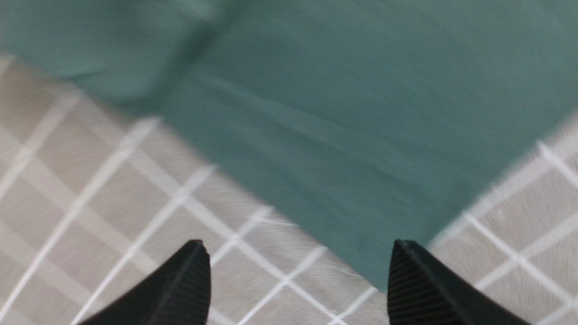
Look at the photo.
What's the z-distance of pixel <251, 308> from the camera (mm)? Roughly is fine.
Approximately 242mm.
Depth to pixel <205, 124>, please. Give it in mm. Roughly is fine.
Approximately 206mm.
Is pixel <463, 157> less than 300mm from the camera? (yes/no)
Yes.
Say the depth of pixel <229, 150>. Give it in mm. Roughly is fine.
Approximately 209mm.
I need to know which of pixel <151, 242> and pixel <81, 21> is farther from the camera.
Pixel <151, 242>.
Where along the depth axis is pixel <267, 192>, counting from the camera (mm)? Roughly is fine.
Approximately 215mm.
